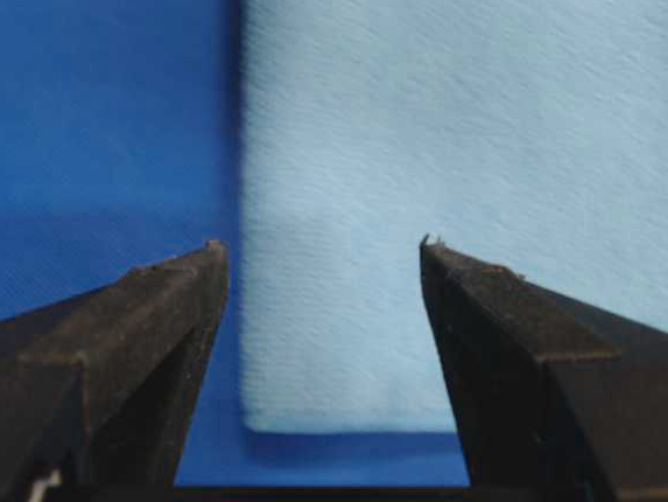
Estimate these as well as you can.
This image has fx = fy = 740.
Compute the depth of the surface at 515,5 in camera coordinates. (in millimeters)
200
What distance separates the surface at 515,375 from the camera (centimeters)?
9.8
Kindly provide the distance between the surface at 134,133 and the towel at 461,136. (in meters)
0.089
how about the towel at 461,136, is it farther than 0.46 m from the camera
no
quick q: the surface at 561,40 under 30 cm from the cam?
yes
